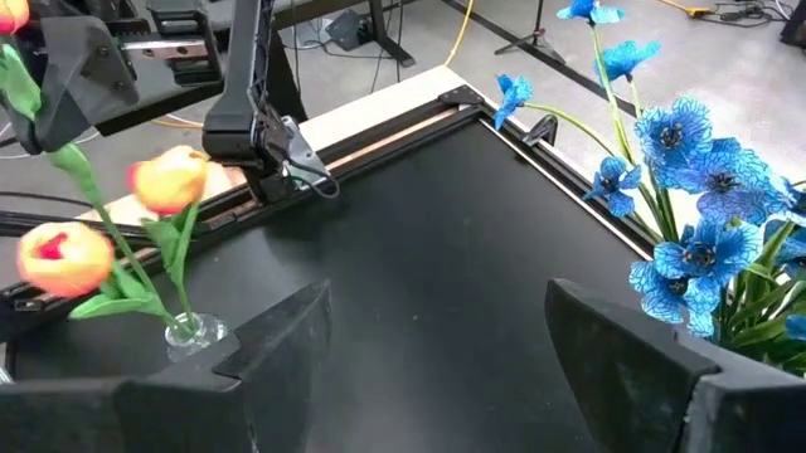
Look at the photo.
Measuring the gap starting at the green leaf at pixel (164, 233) and ending at the gripper, which direction would the ruler point, from the camera's view, right or left?
A. right B. left

A

To push the vase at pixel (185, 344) off the farther of the photo's left and right edges, which side of it do I poke, right or left?
A. right B. left

B

Would the green leaf survive a crop that discards the right half of the image?
A. no B. yes

B

To measure how far the blossom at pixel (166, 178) is from the gripper, holding the tape's zero end at the blossom, which way would the tape run as seen from the camera, right or left?
A. right B. left

A

Zoomed in at the bottom of this image and scrolling up, which of the vase or the blossom comes into view first?
A. the vase B. the blossom

A

